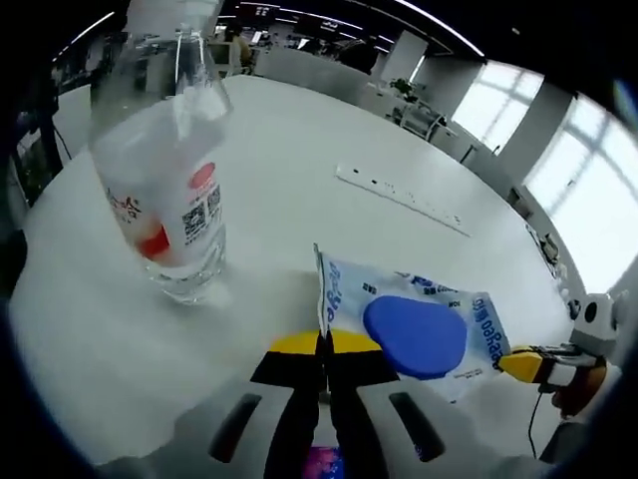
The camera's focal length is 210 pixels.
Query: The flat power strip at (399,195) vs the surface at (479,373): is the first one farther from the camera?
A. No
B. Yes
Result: B.
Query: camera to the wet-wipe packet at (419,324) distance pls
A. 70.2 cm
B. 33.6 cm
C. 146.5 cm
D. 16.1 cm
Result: D.
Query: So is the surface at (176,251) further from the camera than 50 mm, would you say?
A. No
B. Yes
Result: B.
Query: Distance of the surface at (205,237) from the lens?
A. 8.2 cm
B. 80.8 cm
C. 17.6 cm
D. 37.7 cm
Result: A.
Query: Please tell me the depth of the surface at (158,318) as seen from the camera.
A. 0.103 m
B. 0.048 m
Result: A.
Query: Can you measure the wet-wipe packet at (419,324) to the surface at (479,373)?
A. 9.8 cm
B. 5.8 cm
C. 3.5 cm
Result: A.
